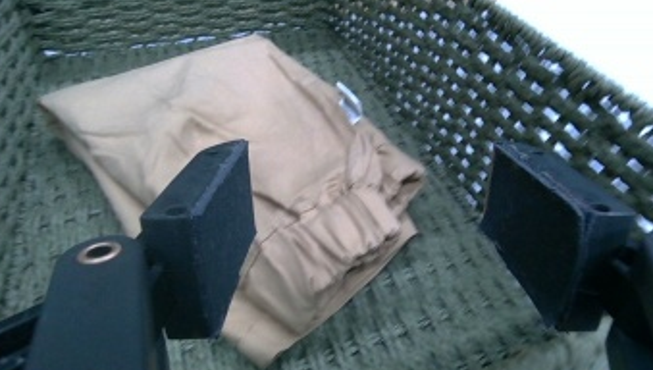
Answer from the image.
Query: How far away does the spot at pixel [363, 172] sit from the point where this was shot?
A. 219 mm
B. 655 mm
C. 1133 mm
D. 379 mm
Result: A
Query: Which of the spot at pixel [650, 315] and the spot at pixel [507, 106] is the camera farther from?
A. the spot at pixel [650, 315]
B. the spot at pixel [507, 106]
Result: B
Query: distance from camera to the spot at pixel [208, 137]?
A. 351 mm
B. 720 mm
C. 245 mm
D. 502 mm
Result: C
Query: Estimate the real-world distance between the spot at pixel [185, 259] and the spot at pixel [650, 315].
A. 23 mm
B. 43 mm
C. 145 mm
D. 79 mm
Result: D
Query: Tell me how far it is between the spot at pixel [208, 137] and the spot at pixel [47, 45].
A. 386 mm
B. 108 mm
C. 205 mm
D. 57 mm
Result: C
